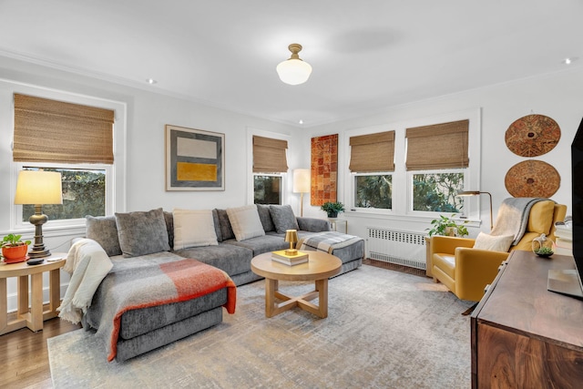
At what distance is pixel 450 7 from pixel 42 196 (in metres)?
3.56

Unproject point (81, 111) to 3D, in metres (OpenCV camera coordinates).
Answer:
(-2.27, -0.90, 3.03)

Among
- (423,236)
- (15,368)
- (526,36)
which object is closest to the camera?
(15,368)

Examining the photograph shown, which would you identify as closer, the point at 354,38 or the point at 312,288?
the point at 354,38

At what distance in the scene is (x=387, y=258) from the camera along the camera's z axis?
14.5 feet

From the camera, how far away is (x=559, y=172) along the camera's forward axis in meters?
3.01

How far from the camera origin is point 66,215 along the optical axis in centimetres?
304

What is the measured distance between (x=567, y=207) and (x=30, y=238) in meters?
5.29

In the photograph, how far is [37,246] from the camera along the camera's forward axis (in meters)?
2.47

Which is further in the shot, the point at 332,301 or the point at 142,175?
the point at 142,175

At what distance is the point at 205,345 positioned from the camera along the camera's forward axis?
2090mm

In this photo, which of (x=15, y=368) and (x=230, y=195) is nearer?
(x=15, y=368)

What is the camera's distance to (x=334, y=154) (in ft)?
16.8

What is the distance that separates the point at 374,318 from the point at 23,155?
366 cm

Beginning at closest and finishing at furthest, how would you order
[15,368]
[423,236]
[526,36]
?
[15,368]
[526,36]
[423,236]

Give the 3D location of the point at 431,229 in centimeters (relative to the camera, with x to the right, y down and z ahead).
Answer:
(198, 49, 396)

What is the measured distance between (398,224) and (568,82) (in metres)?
2.50

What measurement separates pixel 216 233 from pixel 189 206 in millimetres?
596

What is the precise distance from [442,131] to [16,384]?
4.76 meters

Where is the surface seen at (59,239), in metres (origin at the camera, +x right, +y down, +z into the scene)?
(-2.44, 0.47, 2.94)

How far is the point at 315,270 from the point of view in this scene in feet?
8.10

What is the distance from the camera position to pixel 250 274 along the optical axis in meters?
3.42

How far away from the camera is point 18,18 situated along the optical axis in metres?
2.11
